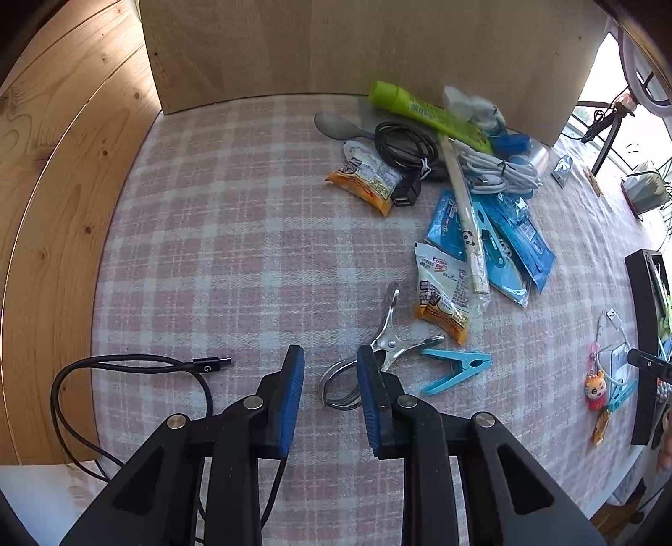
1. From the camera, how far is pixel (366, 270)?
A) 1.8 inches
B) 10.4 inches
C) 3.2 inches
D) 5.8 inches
D)
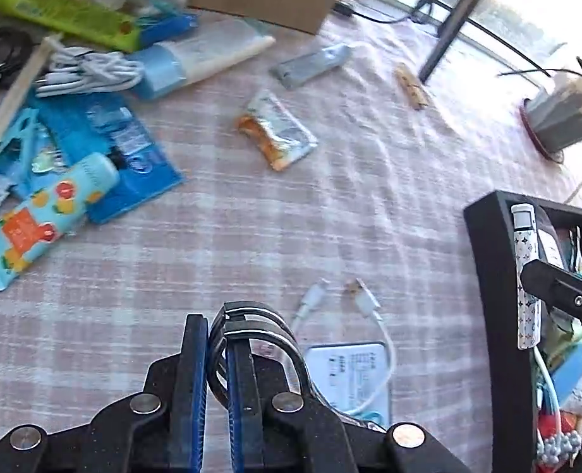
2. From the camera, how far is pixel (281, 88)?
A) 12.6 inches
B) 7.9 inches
A)
